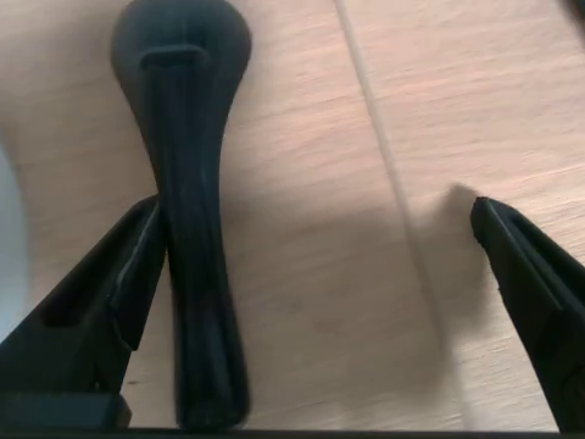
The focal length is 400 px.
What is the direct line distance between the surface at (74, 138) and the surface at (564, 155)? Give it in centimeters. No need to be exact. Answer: 18
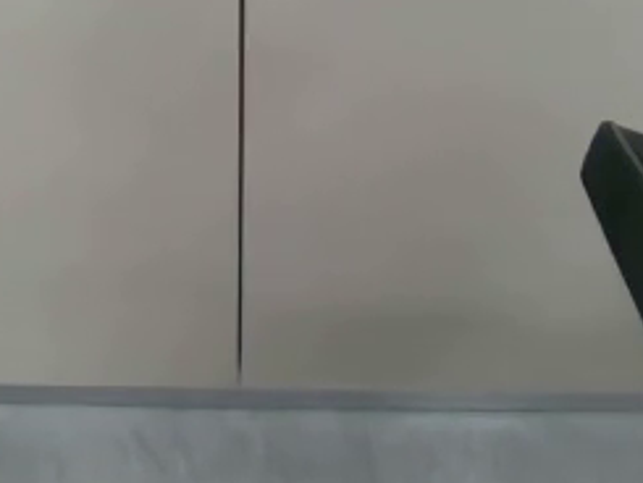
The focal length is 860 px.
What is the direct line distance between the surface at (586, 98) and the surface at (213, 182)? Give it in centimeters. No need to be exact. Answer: 21
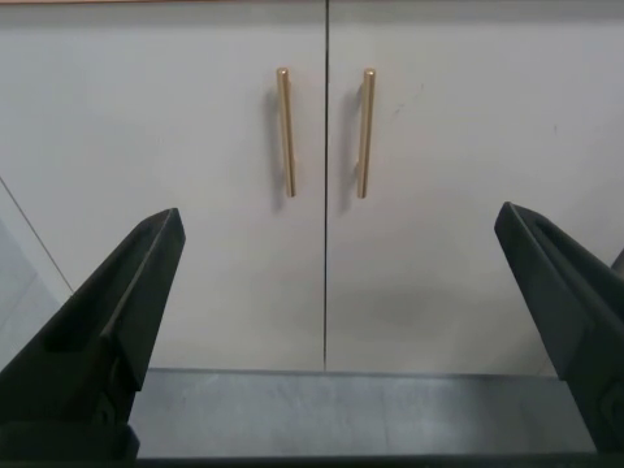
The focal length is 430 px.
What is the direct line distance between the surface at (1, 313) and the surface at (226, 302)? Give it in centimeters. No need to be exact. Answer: 29
